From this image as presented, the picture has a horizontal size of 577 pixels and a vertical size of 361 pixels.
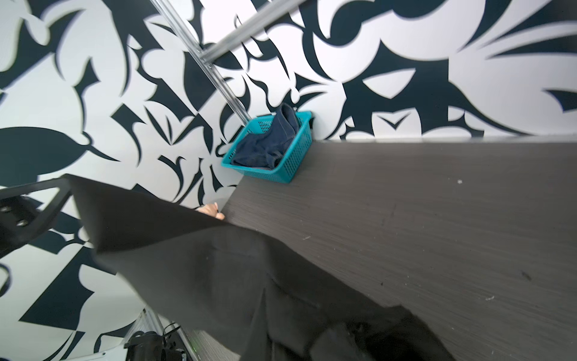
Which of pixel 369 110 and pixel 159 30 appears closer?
pixel 369 110

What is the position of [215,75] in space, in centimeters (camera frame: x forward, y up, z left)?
(80.9, 39.9, 24.7)

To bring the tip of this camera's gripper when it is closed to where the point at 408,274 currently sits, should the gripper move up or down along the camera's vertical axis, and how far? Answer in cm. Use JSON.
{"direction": "down", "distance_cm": 11.3}

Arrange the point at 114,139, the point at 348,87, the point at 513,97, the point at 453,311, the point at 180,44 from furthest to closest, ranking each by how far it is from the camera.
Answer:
the point at 180,44, the point at 114,139, the point at 348,87, the point at 513,97, the point at 453,311

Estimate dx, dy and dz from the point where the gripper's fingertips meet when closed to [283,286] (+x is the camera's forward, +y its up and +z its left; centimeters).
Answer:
(3.4, -1.1, -0.5)

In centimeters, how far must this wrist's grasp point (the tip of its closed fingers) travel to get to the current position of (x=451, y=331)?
38.7

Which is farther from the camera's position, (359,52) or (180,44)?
(180,44)

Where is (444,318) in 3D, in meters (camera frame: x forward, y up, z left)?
(0.325, -0.204, -0.272)

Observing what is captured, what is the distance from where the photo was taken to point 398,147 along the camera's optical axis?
0.555 m

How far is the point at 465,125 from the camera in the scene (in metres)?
0.479

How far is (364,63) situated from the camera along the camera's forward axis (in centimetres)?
49.9

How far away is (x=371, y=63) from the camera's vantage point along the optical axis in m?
0.490

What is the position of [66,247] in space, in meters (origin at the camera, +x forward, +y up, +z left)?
(0.578, -0.174, 0.602)

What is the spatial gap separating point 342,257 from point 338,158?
0.999 ft

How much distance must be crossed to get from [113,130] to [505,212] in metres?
0.968

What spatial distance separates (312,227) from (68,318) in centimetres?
76.6

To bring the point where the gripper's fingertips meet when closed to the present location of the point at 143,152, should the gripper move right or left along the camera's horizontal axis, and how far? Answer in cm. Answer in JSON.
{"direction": "left", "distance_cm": 45.1}

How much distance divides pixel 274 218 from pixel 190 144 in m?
0.437

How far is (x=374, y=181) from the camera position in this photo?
0.535 metres

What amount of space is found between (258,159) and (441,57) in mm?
542

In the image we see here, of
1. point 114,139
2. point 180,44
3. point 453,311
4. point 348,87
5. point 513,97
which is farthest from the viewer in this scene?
point 180,44

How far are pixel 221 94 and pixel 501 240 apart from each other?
3.001 ft

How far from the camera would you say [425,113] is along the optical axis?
507mm

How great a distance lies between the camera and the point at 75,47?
54.5 cm

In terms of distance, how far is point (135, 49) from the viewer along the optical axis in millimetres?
636

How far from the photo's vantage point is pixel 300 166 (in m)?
0.732

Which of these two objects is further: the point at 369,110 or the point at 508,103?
the point at 369,110
